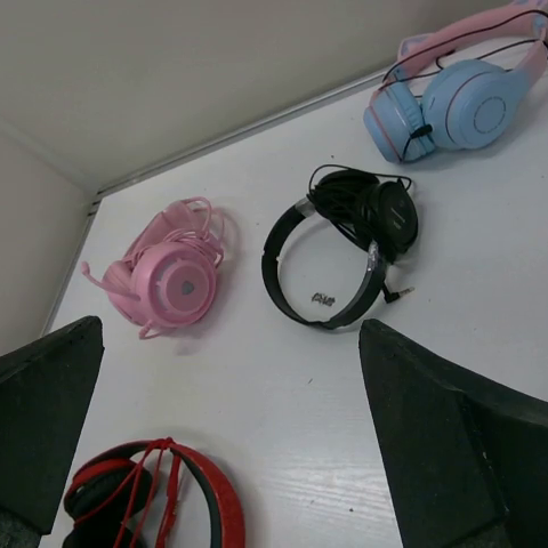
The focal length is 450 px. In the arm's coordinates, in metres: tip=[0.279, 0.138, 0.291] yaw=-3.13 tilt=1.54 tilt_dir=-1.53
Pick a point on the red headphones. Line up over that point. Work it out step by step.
Red headphones: at (113, 485)
Going straight down, the gripper lands at: (466, 482)
Gap right in the image ≈ -0.304 m
Gap up in the image ≈ 0.022 m
Image right, in the arm's axes = (cos(yaw), sin(yaw)) = (cos(-3.13), sin(-3.13)) = (-1.000, -0.012)
Image up, in the arm's axes = (-sin(yaw), cos(yaw)) = (0.012, -1.000)
Move = gap right × image right + gap up × image up = -0.304 × (-1.000, -0.012) + 0.022 × (0.012, -1.000) = (0.304, -0.018) m
New position = tip + move = (0.279, 0.138) + (0.304, -0.018) = (0.583, 0.120) m
Length of the move = √(0.304² + (-0.018)²) = 0.305 m
Lined up before moving (within 0.02 m)? 0.305 ≥ 0.02, so no
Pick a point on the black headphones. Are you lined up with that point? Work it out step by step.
Black headphones: at (371, 211)
Going straight down, the gripper lands at: (466, 482)
Gap right in the image ≈ -0.003 m
Gap up in the image ≈ 0.218 m
Image right, in the arm's axes = (cos(yaw), sin(yaw)) = (cos(-3.13), sin(-3.13)) = (-1.000, -0.012)
Image up, in the arm's axes = (-sin(yaw), cos(yaw)) = (0.012, -1.000)
Move = gap right × image right + gap up × image up = -0.003 × (-1.000, -0.012) + 0.218 × (0.012, -1.000) = (0.006, -0.218) m
New position = tip + move = (0.279, 0.138) + (0.006, -0.218) = (0.285, -0.080) m
Length of the move = √(0.006² + (-0.218)²) = 0.218 m
Lined up (within 0.02 m)? 0.218 ≥ 0.02, so no
